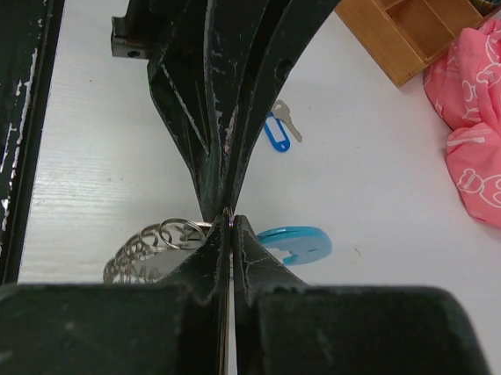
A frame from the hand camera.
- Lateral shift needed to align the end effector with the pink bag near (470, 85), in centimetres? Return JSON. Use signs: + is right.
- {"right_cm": 27.0}
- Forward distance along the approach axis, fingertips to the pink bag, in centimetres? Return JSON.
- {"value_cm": 24.9}
